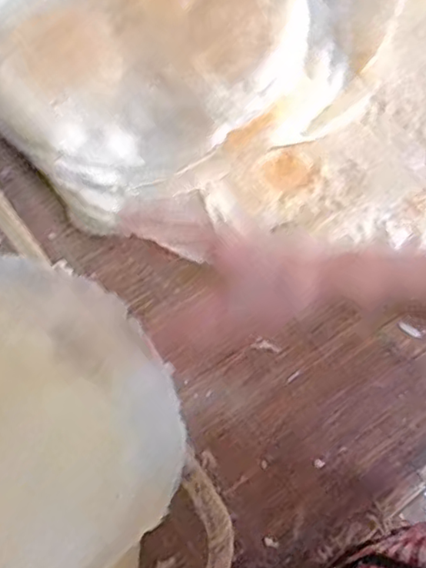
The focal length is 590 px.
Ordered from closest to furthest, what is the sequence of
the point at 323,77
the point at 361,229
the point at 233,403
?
the point at 233,403 → the point at 361,229 → the point at 323,77

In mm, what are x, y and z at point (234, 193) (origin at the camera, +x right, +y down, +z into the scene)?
(21, -86, 574)

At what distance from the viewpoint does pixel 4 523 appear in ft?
1.260

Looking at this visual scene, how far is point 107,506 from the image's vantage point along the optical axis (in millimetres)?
399

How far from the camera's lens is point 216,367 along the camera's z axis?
20.25 inches

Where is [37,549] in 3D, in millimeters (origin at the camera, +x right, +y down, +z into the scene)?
(-114, 172, 372)

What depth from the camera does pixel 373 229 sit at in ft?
1.826

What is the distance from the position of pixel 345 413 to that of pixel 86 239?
0.282m

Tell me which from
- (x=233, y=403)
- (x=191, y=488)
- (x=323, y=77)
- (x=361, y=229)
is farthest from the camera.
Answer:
(x=323, y=77)

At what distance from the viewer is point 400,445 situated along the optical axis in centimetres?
49.5

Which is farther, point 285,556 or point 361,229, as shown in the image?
point 361,229

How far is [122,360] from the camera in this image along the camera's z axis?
477mm

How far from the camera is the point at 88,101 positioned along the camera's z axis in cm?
60.1

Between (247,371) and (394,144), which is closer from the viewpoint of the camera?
(247,371)

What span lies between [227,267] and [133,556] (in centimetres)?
22.2

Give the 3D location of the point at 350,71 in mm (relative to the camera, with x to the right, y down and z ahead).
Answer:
(141, -218, 631)

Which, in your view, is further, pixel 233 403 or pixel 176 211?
pixel 176 211

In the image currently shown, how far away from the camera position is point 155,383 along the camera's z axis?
0.463 m

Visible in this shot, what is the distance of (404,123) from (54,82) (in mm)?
357

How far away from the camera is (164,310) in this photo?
539 millimetres

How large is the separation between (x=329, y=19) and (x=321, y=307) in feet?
1.403

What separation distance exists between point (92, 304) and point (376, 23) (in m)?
0.421

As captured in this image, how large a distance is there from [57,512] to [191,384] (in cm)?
15.8
